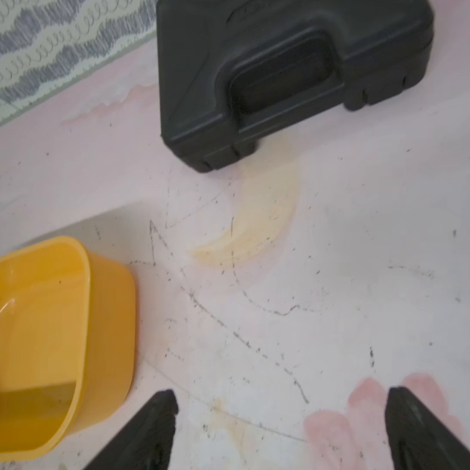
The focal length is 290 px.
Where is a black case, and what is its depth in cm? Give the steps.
Pixel: (266, 54)
Edge pixels: (159, 79), (420, 79)
Size in pixels = 420 - 159 = 261 px
Real size ~ 23.6 cm
Distance = focal length * real size / size in pixels = 290 * 23.6 / 261 = 26.2 cm
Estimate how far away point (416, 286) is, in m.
0.21
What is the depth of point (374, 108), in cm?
26.4
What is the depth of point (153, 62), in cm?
39.5
